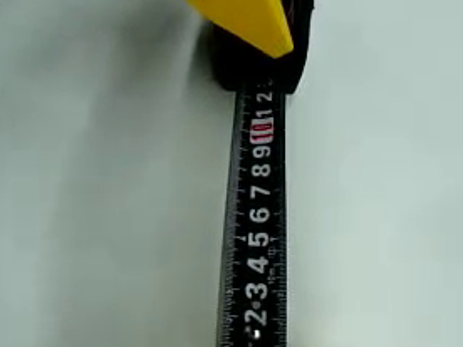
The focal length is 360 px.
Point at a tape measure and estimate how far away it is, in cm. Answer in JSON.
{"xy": [250, 339], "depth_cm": 11.2}
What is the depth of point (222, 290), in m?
0.128
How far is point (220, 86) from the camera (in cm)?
17.6
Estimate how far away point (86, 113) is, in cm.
17.6
